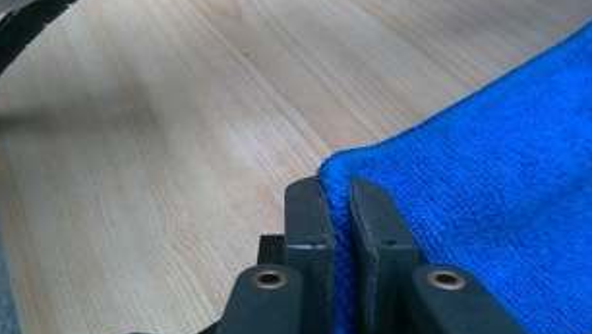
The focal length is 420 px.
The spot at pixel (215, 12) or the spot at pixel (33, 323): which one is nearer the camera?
The spot at pixel (33, 323).

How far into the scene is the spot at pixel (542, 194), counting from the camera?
11.1 centimetres.

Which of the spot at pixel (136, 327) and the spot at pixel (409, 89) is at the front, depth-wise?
The spot at pixel (136, 327).

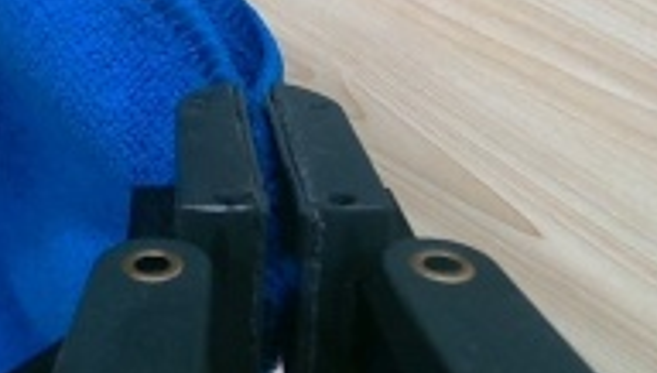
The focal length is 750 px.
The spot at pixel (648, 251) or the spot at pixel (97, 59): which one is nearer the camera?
The spot at pixel (97, 59).

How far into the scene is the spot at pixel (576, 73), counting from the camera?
31.5 centimetres.

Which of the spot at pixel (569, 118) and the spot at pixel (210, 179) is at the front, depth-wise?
The spot at pixel (210, 179).

